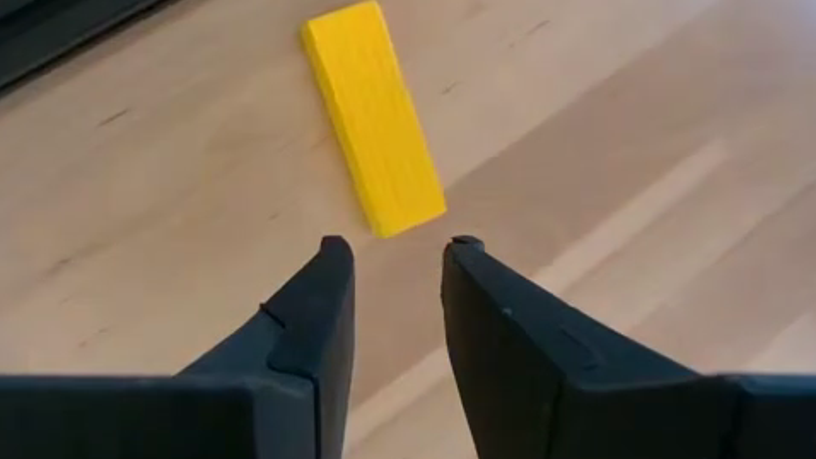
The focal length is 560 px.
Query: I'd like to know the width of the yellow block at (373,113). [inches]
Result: 1 inch
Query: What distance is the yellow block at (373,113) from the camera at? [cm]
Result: 17 centimeters
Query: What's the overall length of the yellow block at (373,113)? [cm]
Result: 7 centimeters
